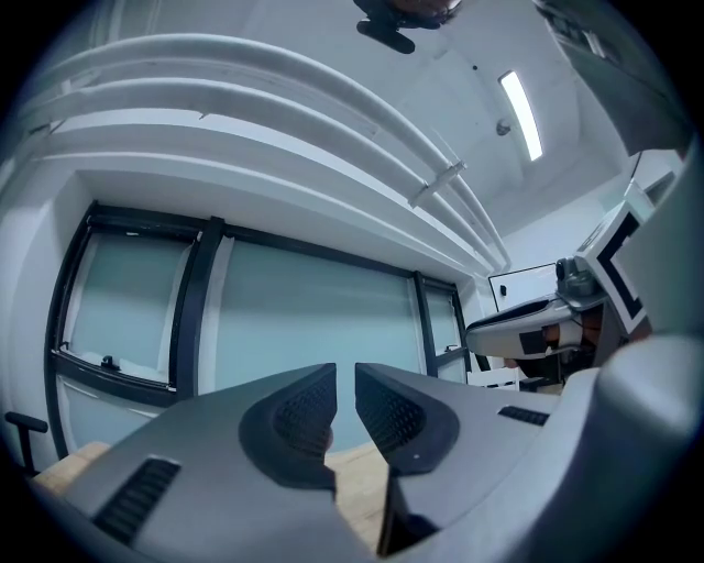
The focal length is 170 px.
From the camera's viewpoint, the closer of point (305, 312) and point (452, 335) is point (305, 312).
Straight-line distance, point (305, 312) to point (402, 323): 82.8 cm.
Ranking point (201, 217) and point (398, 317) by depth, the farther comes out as point (398, 317).
